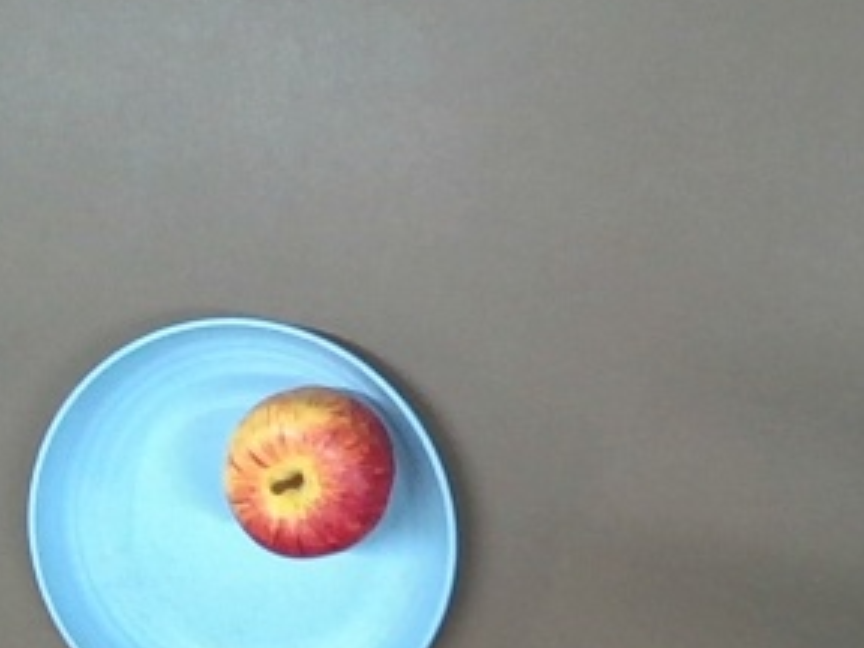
1. Jaw opening for the apple? No need to be exact. Don't use digits.
Three inches.
2. The apple or the plate, which one's closer?
The apple.
3. what's the real distance the apple at [313, 472] to the plate at [175, 601]
No need to be exact. Don't use digits.
Five inches.
